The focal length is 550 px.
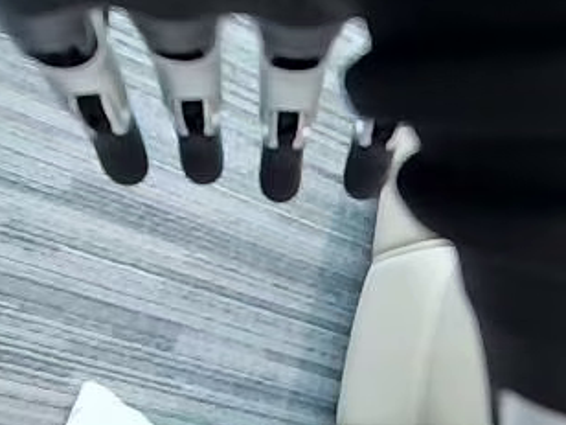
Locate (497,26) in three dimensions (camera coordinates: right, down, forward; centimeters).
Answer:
(1.9, -1.6, 5.3)

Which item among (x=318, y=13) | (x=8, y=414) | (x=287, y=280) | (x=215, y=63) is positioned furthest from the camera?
(x=287, y=280)

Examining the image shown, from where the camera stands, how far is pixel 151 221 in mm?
587

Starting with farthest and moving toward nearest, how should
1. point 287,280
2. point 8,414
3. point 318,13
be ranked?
point 287,280 > point 8,414 > point 318,13

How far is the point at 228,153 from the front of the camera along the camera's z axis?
25.15 inches

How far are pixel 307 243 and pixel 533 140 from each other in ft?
1.945

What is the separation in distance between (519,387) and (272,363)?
0.552m

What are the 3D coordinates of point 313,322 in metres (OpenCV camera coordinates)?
(0.034, 0.127, 0.623)

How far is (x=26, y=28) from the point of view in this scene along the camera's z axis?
0.106 m

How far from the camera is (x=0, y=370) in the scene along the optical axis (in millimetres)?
499

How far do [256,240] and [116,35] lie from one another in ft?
0.861

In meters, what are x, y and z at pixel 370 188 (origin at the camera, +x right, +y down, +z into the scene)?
(0.025, -0.006, 0.162)

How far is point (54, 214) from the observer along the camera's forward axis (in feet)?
1.818

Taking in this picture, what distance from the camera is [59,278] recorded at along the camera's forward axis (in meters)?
0.540

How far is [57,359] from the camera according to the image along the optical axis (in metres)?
0.518

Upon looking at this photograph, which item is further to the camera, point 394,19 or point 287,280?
point 287,280

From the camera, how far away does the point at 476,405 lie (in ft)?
1.291

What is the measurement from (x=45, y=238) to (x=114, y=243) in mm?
66

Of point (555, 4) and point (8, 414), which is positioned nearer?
point (555, 4)

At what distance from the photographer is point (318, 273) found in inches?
25.25

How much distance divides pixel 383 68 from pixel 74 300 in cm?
53.3

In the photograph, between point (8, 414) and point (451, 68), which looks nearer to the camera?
point (451, 68)

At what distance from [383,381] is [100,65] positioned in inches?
18.24
